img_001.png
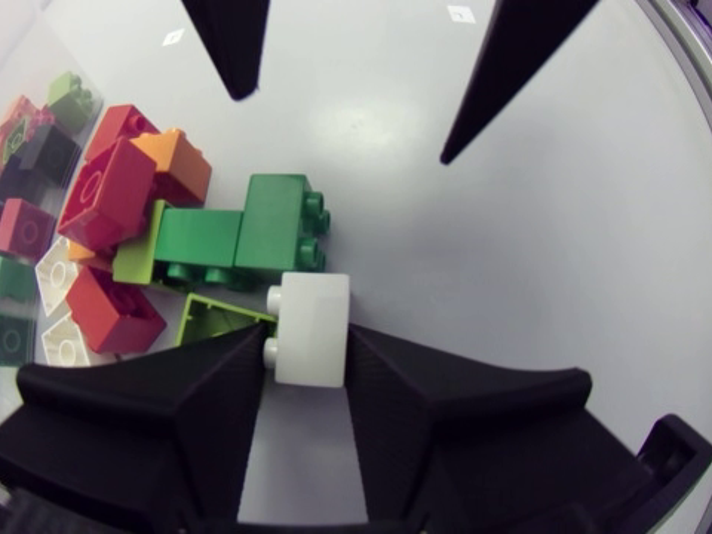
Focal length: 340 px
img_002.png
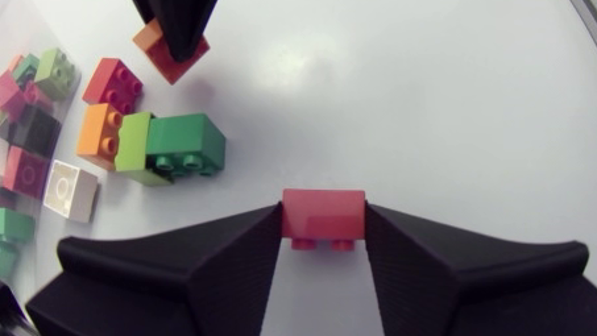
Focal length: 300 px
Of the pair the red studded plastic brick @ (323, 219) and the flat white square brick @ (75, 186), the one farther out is the flat white square brick.
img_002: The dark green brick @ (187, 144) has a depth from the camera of 131 mm.
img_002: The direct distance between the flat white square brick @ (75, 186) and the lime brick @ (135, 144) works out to 57 mm.
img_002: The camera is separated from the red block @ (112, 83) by 155 mm.
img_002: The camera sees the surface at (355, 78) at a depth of 166 mm.
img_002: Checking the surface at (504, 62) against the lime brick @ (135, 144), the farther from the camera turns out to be the surface at (504, 62).
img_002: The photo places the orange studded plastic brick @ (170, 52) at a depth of 131 mm.
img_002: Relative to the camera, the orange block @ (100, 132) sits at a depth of 140 mm.
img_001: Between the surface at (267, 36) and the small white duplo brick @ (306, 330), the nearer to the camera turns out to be the small white duplo brick @ (306, 330).
